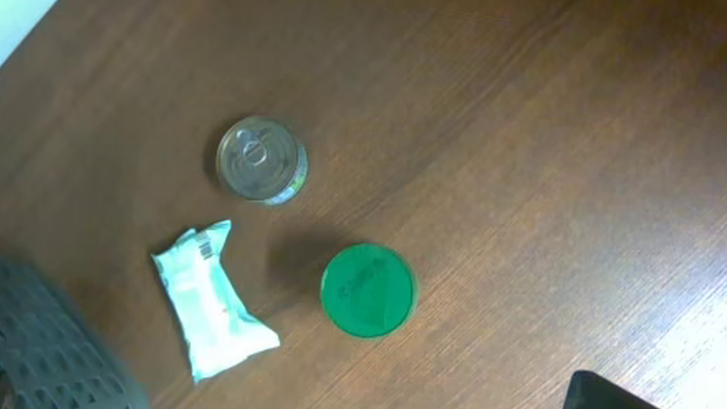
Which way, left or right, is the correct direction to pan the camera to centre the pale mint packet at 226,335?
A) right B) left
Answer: B
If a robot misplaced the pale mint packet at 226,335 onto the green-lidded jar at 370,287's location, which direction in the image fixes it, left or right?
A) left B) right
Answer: A
